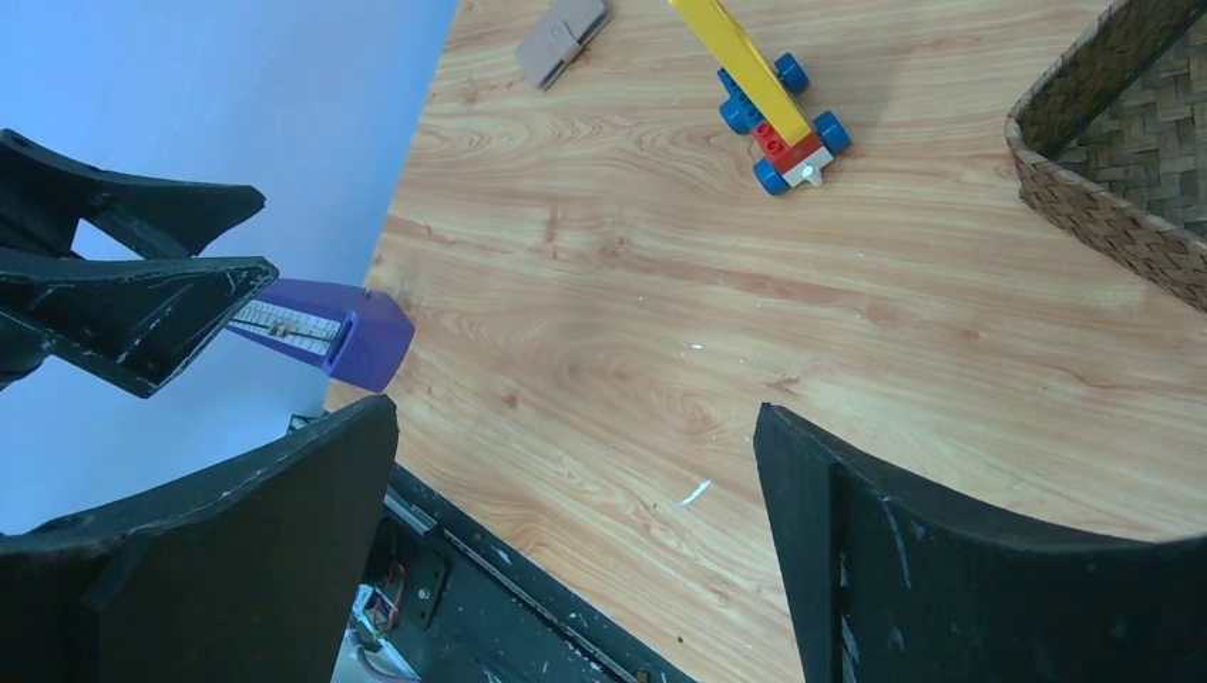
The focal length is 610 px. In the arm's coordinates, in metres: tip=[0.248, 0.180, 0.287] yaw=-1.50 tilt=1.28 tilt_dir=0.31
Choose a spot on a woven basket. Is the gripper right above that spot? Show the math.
Woven basket: at (1108, 117)
Where the gripper would land: (885, 485)
Offset right in the image ≈ 0.139 m
Offset up in the image ≈ 0.182 m
Image right, in the arm's axes = (cos(yaw), sin(yaw)) = (cos(-1.50), sin(-1.50)) = (0.071, -0.997)
Image up, in the arm's axes = (-sin(yaw), cos(yaw)) = (0.997, 0.071)
Move = offset right · image right + offset up · image up = 0.139 · (0.071, -0.997) + 0.182 · (0.997, 0.071) = (0.191, -0.126) m
Goal = tip + move = (0.248, 0.180) + (0.191, -0.126) = (0.439, 0.054) m
Distance to move = √(0.191² + (-0.126)²) = 0.229 m
Lined up (within 0.02 m)? 0.229 ≥ 0.02, so no
